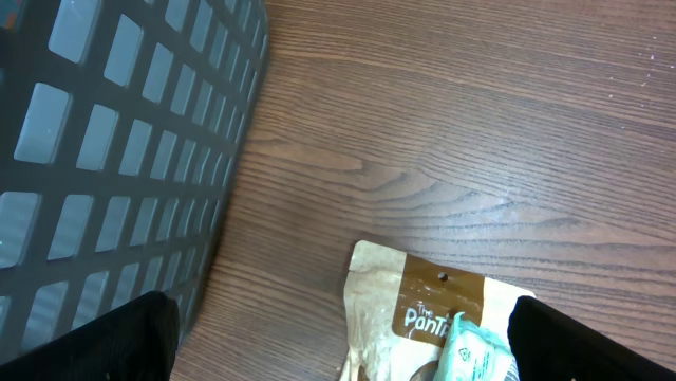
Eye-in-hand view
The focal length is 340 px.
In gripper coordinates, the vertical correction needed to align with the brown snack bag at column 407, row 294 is 0.123 m down.
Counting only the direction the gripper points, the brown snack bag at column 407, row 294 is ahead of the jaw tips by 0.139 m.
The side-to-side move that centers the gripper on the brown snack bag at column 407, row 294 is 0.055 m right.
